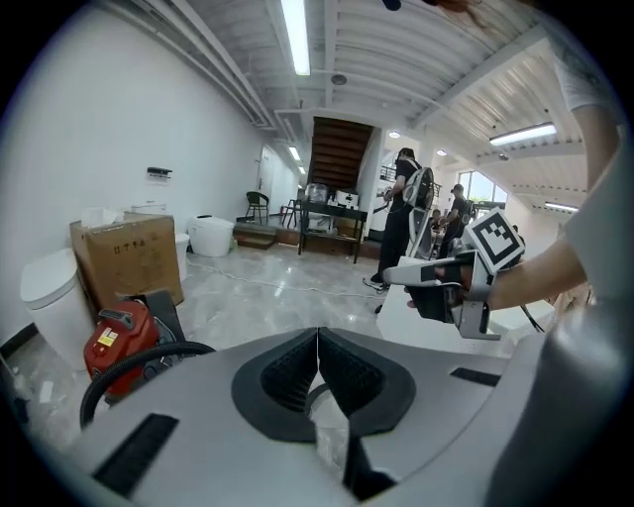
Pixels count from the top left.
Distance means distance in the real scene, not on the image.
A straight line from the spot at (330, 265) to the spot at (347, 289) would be 664 millimetres long.
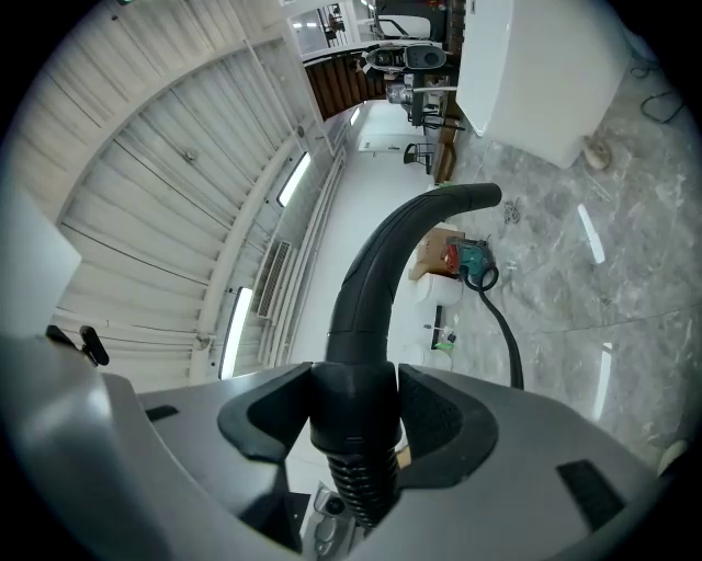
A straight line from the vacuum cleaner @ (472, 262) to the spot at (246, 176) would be 2828 millimetres long.
